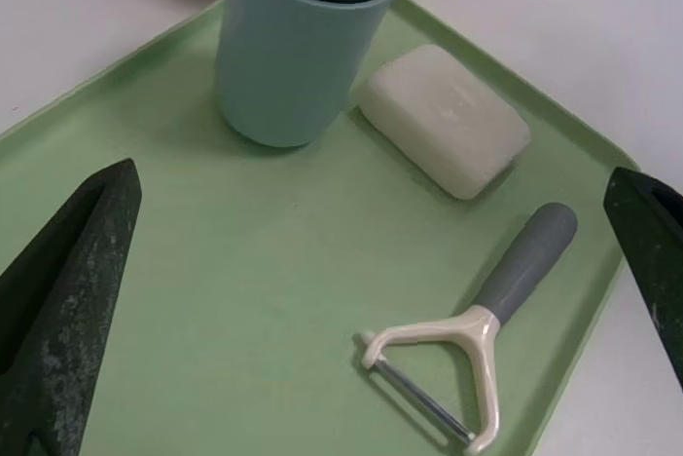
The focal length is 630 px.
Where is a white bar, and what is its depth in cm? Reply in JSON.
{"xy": [446, 119], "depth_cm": 33.3}
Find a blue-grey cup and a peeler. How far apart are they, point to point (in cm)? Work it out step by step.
Blue-grey cup: at (305, 17), depth ~ 24.5 cm
Peeler: at (471, 328), depth ~ 28.3 cm
Difference across the image ~ 14.9 cm
Depth difference = 28.3 - 24.5 = 3.8 cm
Straight-line distance = sqrt(difference across the image**2 + depth difference**2) = sqrt(14.9**2 + 3.8**2) = 15.4 cm
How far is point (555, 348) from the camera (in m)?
0.304
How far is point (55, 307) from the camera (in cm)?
8.2
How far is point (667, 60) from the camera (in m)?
0.460
